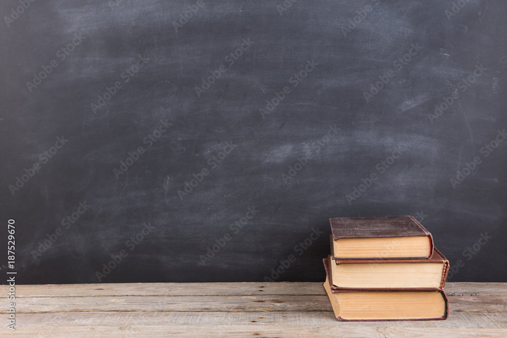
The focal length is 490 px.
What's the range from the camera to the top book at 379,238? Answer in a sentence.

The distance from the camera to the top book at 379,238 is 67 centimetres.

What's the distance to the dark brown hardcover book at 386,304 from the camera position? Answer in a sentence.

Measured from the camera, the dark brown hardcover book at 386,304 is 68 centimetres away.

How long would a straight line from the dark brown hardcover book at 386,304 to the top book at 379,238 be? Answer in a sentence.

Going straight from the dark brown hardcover book at 386,304 to the top book at 379,238 covers 9 centimetres.

